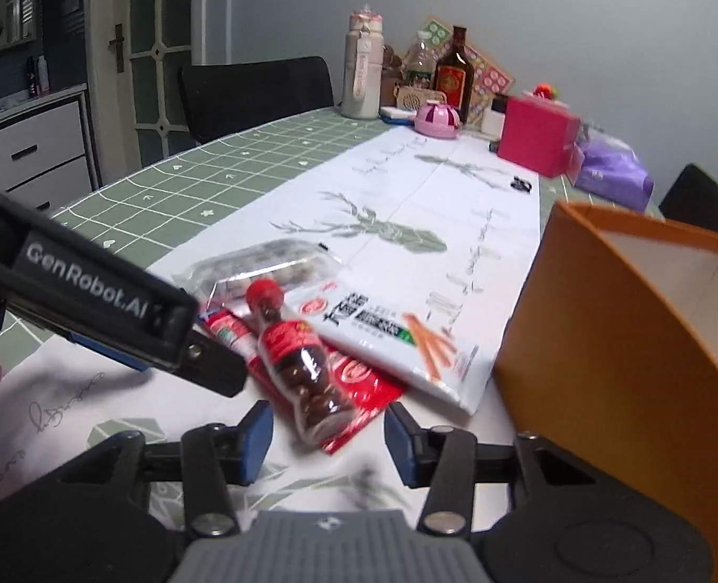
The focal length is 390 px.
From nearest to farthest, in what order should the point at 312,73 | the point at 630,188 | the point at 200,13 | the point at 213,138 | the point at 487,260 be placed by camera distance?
the point at 487,260 < the point at 630,188 < the point at 213,138 < the point at 312,73 < the point at 200,13

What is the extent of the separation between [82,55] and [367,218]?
1832 millimetres

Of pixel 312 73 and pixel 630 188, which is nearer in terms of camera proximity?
pixel 630 188

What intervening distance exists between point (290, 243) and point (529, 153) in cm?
51.2

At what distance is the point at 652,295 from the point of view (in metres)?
0.109

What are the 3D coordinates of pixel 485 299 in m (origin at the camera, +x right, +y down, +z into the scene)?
(0.095, 0.005, 0.289)

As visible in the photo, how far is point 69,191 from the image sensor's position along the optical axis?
146.9 centimetres

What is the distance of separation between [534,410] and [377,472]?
0.274 feet

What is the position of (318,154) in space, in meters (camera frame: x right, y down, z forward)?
(-0.055, -0.196, 0.539)

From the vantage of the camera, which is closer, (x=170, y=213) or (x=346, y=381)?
(x=346, y=381)

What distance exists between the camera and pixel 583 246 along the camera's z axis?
146 millimetres

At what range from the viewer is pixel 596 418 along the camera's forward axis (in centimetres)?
13.3

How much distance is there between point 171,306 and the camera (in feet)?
0.283

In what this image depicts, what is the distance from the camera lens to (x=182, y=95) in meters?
0.608

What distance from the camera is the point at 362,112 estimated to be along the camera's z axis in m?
0.754

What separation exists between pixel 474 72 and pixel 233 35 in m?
0.738

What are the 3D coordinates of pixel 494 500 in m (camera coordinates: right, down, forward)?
(0.065, 0.095, 0.158)

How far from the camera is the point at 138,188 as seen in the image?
0.412 meters

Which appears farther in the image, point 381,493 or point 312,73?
point 312,73

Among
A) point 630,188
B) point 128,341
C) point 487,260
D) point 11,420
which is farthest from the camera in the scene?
point 630,188

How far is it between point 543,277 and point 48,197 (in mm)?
1969

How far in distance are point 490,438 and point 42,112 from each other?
76.47 inches

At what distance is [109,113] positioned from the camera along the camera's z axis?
144.4 centimetres
